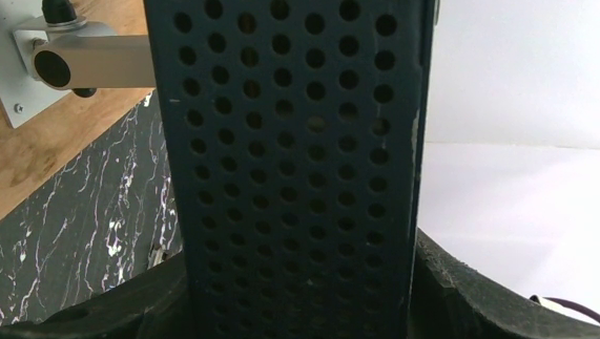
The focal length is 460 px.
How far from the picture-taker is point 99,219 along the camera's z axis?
50.5 cm

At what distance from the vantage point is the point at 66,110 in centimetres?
42.9

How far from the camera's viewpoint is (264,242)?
8.9 centimetres

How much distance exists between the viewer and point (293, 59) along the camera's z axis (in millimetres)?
74

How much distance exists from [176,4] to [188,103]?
1.6 centimetres

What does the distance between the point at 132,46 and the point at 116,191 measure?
10.26 inches

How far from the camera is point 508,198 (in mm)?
1043

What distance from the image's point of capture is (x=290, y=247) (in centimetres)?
9.0

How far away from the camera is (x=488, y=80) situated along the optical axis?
0.962m

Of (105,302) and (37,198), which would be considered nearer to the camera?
(105,302)

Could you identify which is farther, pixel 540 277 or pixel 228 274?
pixel 540 277

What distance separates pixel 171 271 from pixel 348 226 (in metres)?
0.040

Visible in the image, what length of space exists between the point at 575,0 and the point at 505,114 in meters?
0.313

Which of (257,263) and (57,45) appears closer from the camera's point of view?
(257,263)

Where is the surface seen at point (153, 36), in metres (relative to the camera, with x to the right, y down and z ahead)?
(-0.024, -0.022, 0.077)

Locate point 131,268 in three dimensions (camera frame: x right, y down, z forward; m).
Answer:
(-0.208, 0.123, 0.574)

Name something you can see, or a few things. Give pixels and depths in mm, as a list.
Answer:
- metal post (86, 59): 324 mm

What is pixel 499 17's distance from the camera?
0.833m
